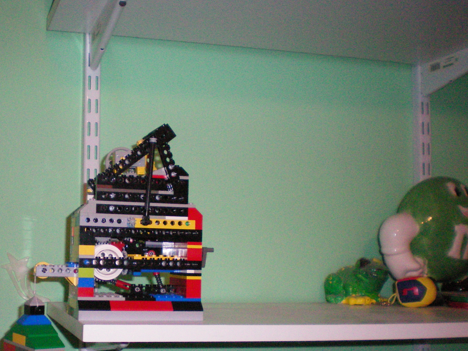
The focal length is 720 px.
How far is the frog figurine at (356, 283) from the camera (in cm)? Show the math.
Endpoints: (325, 281), (386, 281)
Real size: about 8.7 cm
Size in the image = 386 - 325 = 61 px
Distance from the camera = focal length * real size / size in the image = 720 * 8.7 / 61 = 102.7 cm
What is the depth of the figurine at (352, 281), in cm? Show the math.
Endpoints: (325, 280), (386, 280)
Real size: about 8.7 cm
Size in the image = 386 - 325 = 61 px
Distance from the camera = focal length * real size / size in the image = 720 * 8.7 / 61 = 102.7 cm
